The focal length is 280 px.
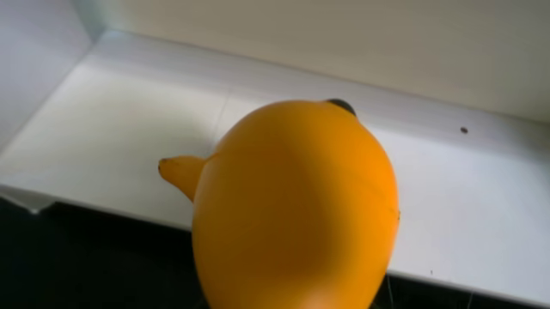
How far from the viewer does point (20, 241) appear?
0.903 feet

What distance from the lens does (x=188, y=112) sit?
0.856 ft

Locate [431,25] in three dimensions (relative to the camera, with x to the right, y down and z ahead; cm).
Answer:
(14.0, -11.2, 23.7)

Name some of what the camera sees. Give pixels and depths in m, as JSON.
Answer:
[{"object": "white shelf floor", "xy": [129, 129], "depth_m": 0.245}]

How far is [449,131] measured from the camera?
11.12 inches

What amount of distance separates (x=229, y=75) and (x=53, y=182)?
0.591ft

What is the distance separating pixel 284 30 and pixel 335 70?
70 mm

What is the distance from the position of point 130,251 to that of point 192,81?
0.605 feet

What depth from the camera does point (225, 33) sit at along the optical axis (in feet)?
0.94

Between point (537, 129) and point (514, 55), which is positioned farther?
point (537, 129)

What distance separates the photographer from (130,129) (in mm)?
245

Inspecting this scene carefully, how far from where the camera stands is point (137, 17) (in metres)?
0.29

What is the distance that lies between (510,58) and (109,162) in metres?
0.36

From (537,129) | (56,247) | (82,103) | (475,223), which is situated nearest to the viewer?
(475,223)

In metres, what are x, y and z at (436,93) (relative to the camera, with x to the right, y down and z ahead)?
(0.178, -0.065, 0.295)

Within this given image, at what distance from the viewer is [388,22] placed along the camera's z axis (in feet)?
0.80

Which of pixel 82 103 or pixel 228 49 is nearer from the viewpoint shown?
pixel 82 103

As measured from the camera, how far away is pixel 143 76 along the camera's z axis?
0.28 meters
